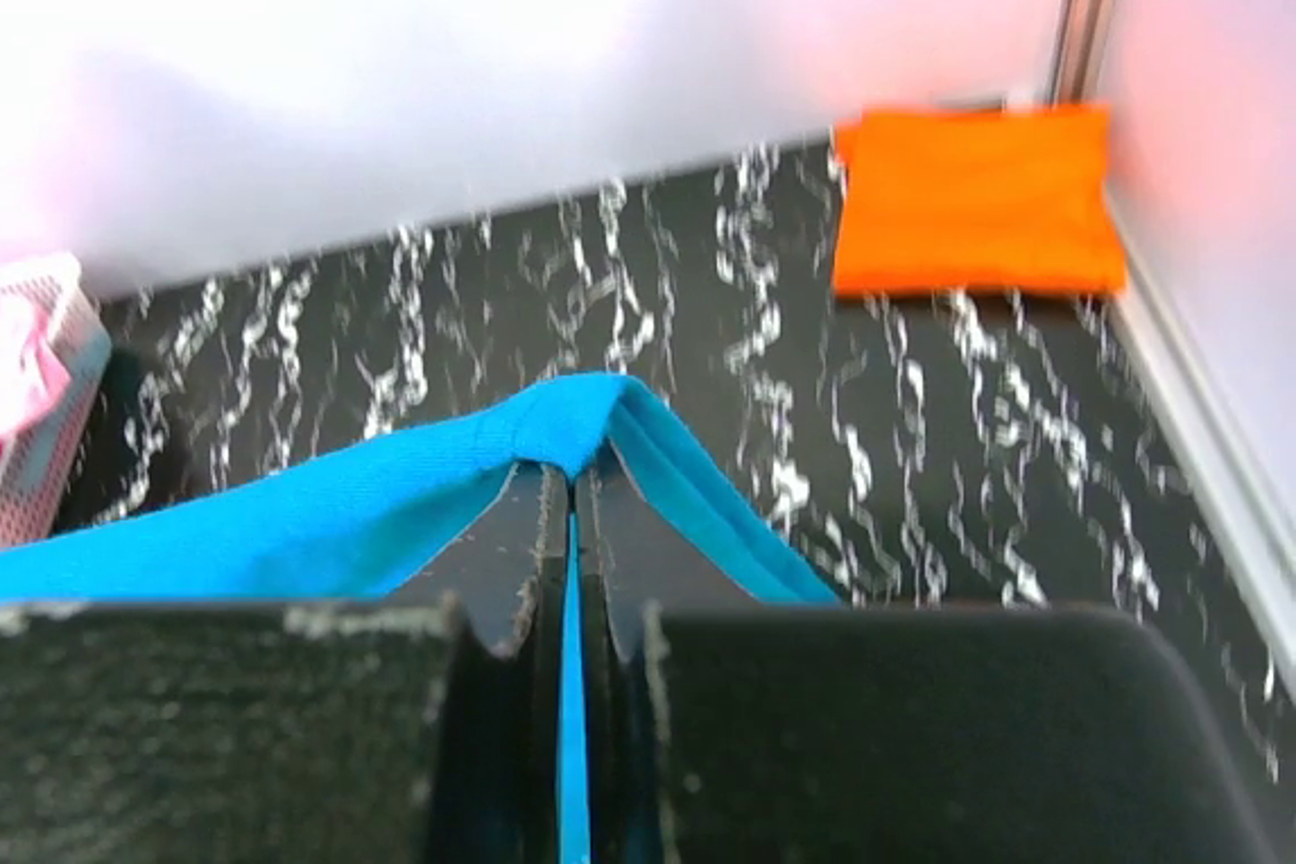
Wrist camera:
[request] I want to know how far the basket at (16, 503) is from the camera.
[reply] Looks like 30.4 in.
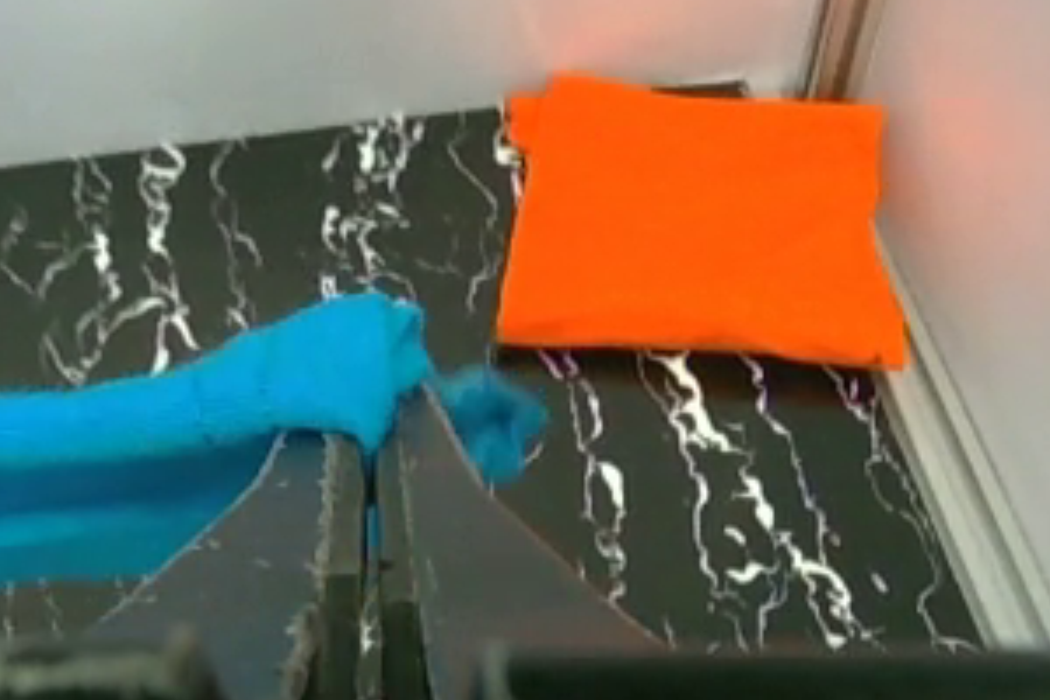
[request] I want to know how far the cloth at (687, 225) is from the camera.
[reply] Looks like 30.3 in.
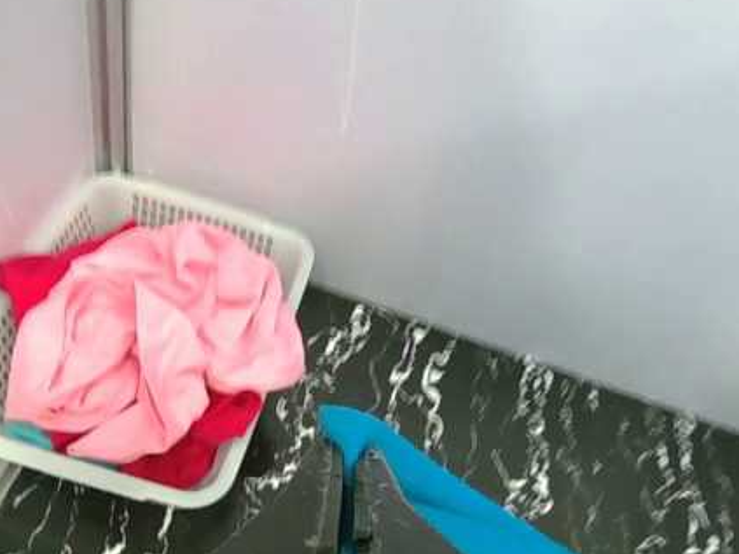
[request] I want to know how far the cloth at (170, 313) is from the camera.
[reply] Looks like 23.5 in.
